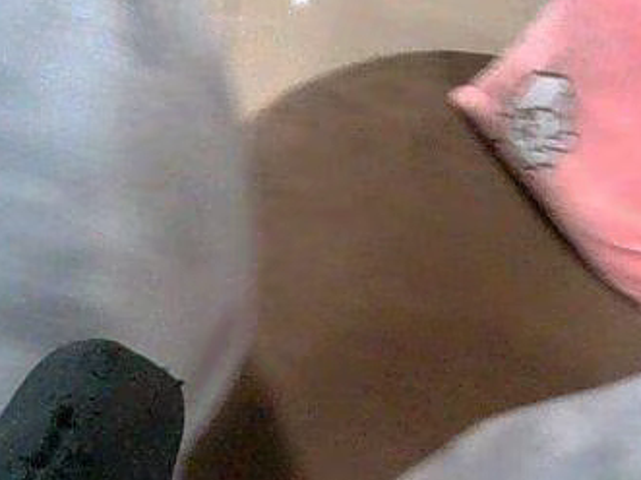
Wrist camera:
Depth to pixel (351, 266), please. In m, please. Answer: 0.623 m
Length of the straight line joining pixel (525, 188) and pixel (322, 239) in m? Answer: 0.191 m
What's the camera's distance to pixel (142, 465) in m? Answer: 0.085 m
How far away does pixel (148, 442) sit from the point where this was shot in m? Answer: 0.087 m
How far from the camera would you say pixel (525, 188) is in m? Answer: 0.689 m
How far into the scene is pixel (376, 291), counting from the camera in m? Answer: 0.609 m
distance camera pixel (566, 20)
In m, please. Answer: 0.620 m
